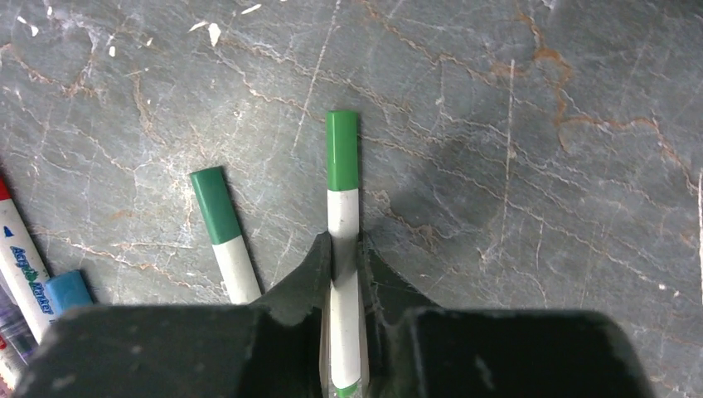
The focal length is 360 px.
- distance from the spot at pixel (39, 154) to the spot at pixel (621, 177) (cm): 24.2
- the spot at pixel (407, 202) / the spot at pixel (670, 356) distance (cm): 13.7
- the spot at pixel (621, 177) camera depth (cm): 14.4
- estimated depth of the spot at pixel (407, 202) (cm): 14.9
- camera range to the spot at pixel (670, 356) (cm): 15.8
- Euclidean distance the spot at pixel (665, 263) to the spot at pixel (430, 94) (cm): 12.3
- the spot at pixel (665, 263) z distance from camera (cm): 15.0
